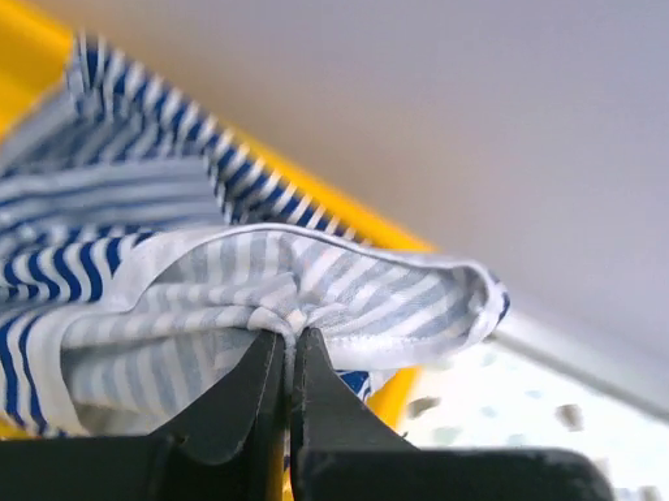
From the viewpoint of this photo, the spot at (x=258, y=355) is 114mm away.
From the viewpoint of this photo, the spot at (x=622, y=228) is 243mm away.
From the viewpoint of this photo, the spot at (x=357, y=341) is 155mm away.
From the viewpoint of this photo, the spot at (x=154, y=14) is 218mm away.
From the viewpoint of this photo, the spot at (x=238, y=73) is 230mm away.
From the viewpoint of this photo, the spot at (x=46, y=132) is 219mm away.
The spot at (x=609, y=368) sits 351mm from the camera.
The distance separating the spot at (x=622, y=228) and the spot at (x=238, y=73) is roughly 194mm.
